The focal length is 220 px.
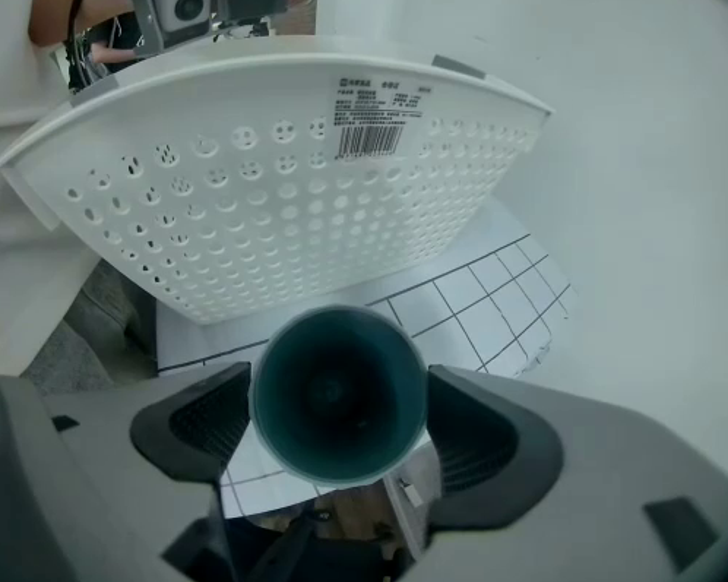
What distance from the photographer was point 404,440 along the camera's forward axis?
84 millimetres

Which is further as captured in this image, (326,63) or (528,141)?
(528,141)

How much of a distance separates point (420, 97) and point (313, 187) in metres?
0.073

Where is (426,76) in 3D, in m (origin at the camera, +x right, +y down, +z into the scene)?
(0.031, -0.093, 0.071)

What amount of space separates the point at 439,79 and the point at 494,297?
0.982ft

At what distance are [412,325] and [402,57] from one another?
0.375 m

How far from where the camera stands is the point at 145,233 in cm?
8.3

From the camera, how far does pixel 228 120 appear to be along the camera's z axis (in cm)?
5.9

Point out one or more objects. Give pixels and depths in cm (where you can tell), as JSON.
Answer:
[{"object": "table", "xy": [483, 299], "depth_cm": 30.3}, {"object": "basket", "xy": [294, 173], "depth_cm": 9.7}, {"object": "cup", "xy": [339, 385]}]

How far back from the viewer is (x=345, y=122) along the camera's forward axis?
3.22 inches

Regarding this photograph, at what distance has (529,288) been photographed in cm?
32.9

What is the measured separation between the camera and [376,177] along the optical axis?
0.124 metres

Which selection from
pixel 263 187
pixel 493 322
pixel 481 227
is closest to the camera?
pixel 263 187

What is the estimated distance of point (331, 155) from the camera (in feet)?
0.316

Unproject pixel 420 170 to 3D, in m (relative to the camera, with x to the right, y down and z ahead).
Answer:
(0.039, -0.080, 0.134)

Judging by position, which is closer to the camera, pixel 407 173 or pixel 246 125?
pixel 246 125

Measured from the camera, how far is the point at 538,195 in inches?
14.24

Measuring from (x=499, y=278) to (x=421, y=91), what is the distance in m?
0.315
